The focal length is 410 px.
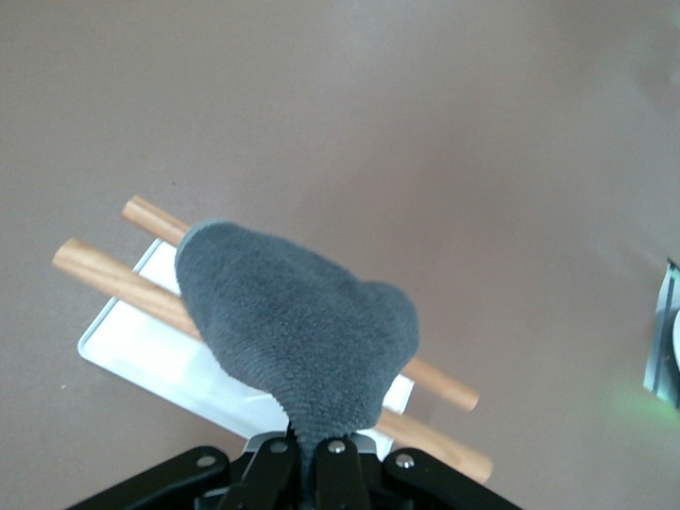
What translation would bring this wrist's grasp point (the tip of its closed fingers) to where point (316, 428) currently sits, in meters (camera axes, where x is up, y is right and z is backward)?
(0.010, 0.002, 0.037)

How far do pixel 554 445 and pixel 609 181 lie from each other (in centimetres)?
36.1

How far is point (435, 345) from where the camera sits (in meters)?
0.376

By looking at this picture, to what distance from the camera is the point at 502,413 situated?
1.244 ft

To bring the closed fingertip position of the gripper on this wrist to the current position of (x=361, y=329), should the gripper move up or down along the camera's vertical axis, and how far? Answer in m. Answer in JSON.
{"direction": "up", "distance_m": 0.037}

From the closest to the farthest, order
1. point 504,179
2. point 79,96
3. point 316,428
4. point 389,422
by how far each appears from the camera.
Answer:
1. point 316,428
2. point 389,422
3. point 79,96
4. point 504,179

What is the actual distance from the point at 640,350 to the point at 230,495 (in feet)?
1.750

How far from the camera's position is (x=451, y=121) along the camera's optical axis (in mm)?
473

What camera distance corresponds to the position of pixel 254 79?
0.393m

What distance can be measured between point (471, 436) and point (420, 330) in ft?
0.333

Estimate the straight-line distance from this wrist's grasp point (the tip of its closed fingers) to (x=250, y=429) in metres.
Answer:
0.155

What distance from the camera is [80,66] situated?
0.336 metres

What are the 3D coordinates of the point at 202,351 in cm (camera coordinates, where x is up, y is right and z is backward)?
(-6.7, -10.3, -30.1)

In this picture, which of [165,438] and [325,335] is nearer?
[325,335]

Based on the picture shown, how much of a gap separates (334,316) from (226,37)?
14.09 inches

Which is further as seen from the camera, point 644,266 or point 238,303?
point 644,266

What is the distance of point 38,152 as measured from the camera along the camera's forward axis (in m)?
0.305

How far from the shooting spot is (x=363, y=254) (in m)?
0.378

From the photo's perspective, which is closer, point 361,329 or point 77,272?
point 361,329

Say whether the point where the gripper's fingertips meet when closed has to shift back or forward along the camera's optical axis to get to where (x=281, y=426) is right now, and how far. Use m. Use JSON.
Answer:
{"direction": "forward", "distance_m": 0.138}

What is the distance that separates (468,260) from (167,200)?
287mm

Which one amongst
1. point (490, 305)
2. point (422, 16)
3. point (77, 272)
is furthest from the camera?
point (422, 16)

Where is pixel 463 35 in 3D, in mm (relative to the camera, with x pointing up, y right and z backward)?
(291, 156, -531)

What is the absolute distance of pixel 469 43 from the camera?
20.85 inches

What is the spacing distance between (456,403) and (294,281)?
0.159 meters

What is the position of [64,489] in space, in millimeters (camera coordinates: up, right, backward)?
(-141, -172, -251)

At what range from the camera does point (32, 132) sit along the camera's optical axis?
30.8cm
